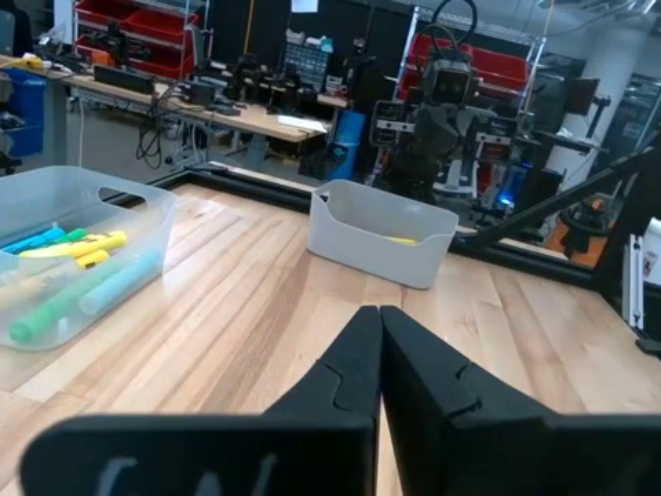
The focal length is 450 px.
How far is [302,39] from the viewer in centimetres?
404.8

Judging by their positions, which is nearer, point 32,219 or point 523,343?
point 32,219

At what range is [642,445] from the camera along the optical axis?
34mm

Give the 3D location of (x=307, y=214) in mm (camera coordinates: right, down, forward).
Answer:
(-39, -58, 774)

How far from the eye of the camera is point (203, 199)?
0.733m

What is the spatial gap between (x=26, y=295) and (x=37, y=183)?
0.192 metres

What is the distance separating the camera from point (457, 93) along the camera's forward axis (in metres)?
0.570

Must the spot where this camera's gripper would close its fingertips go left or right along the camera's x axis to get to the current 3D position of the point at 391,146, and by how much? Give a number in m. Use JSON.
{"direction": "right", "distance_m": 0.068}

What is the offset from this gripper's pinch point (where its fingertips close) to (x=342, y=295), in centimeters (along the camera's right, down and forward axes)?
(0.1, 3.6, 41.7)

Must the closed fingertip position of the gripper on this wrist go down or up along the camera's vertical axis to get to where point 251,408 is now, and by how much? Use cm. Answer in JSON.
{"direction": "down", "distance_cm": 9.9}

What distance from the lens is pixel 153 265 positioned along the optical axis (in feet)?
1.512

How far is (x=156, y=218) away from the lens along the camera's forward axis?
1.532 ft

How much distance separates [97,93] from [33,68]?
10.53 inches

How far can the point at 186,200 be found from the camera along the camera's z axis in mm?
711

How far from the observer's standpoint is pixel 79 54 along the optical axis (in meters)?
2.514

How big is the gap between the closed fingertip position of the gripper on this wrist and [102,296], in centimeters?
34.5

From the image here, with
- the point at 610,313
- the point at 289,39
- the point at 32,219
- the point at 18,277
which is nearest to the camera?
the point at 18,277

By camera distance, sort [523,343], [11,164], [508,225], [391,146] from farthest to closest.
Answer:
[11,164] → [508,225] → [391,146] → [523,343]

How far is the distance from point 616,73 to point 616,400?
13.799ft

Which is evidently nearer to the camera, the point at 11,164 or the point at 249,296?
the point at 249,296

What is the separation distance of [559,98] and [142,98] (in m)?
3.192

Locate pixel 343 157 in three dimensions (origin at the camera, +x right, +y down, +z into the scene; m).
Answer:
(0.104, -0.709, 3.521)

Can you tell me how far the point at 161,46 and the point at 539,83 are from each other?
3221 millimetres

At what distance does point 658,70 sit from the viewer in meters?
3.597

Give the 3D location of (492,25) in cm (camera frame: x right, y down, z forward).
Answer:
(137.9, -189.4, 375.8)

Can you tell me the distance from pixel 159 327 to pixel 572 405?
1.284ft

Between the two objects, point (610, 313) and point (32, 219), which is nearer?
point (32, 219)
